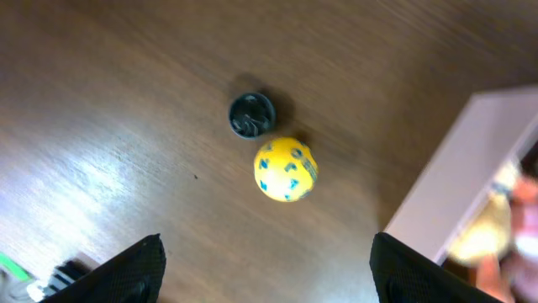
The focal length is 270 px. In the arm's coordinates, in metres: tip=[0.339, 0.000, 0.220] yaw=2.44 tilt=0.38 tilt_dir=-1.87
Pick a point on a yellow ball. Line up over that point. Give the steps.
Yellow ball: at (284, 163)
Where the gripper would land: (296, 168)
Error right in the image ≈ -0.012 m
Error up in the image ≈ 0.005 m
Image right, in the arm's axes = (cos(yaw), sin(yaw)) = (cos(2.44), sin(2.44)) = (-0.764, 0.645)
Image up, in the arm's axes = (-sin(yaw), cos(yaw)) = (-0.645, -0.764)
Move = error right · image right + error up · image up = -0.012 · (-0.764, 0.645) + 0.005 · (-0.645, -0.764) = (0.006, -0.012) m
Goal = tip + move = (0.339, 0.000) + (0.006, -0.012) = (0.345, -0.012) m
Distance to move = √(0.006² + (-0.012)²) = 0.013 m
Lined up to begin with (within 0.02 m)? 0.013 < 0.02, so yes
